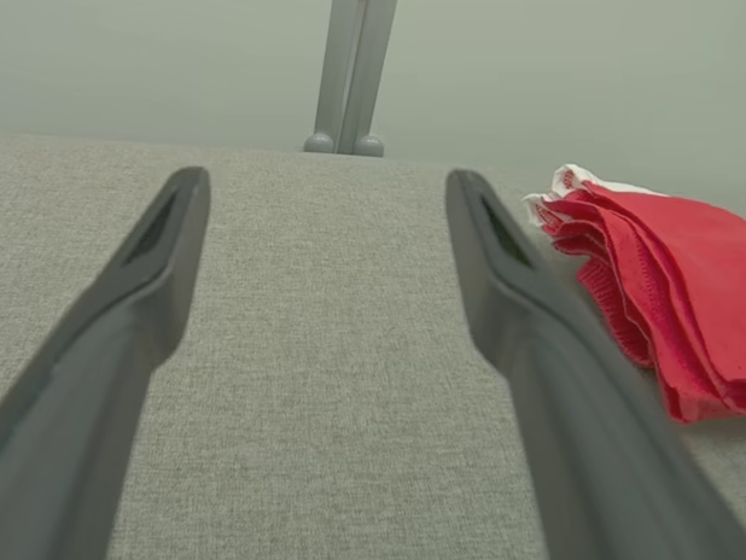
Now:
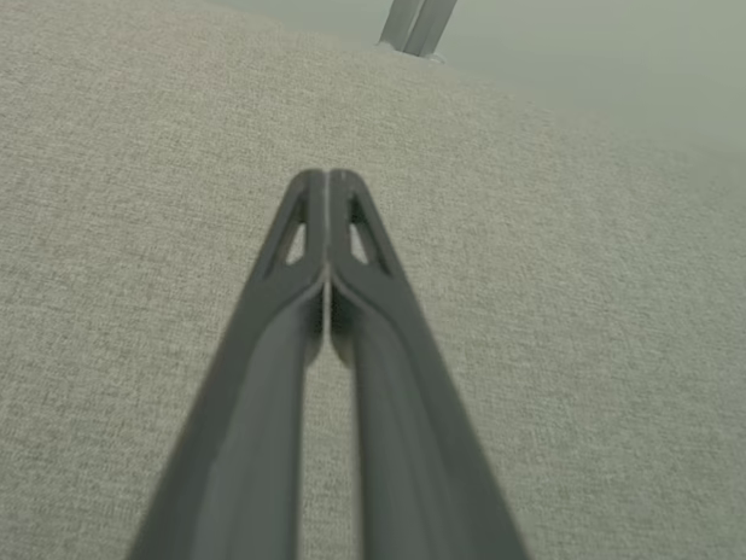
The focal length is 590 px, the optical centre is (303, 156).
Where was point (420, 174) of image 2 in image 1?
[337, 293]
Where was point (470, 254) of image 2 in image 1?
[392, 374]
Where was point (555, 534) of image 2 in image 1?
out of view
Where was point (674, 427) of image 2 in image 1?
hidden
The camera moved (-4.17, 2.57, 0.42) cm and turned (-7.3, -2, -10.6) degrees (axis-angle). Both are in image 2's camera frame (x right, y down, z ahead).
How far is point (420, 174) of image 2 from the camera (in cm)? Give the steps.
Same point in image 1: (337, 293)
Lens distortion: small
Without the rotation = (337, 293) rotated by (7.3, 2, 10.6) degrees = (338, 222)
Shift in x = 338 - 420 = -82 px
Pixels from centre = 338 - 303 = 35 px
Depth = (focal length * move right - pixels from centre * move ahead) / shift = (590 * (-4.17) - 35 * 0.42) / (-82) = (-2460.3 - 14.7) / (-82) = -2475 / (-82) = 30.2 cm
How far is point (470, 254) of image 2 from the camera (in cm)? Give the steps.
Same point in image 1: (392, 374)
Lens distortion: small
Without the rotation = (392, 374) rotated by (7.3, 2, 10.6) degrees = (376, 307)
Shift in x = 376 - 470 = -94 px
Pixels from centre = 376 - 303 = 73 px
Depth = (focal length * move right - pixels from centre * move ahead) / shift = (590 * (-4.17) - 73 * 0.42) / (-94) = (-2460.3 - 30.66) / (-94) = -2490.96 / (-94) = 26.5 cm
